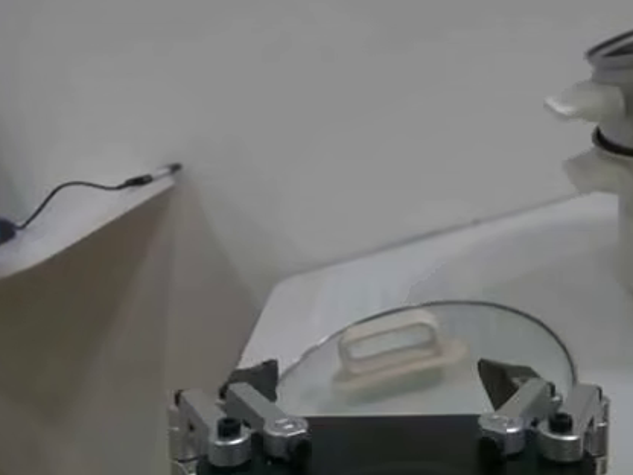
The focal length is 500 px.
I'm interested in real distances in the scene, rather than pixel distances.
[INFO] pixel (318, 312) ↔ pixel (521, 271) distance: 0.250 m
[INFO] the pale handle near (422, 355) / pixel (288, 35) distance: 0.486 m
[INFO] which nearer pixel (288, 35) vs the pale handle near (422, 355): The pale handle near (422, 355)
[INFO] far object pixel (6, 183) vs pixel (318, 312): Pixel (6, 183)
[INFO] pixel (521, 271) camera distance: 0.557 m
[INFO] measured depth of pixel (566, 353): 0.397 m
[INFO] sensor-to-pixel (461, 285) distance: 0.574 m
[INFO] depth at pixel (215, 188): 0.780 m
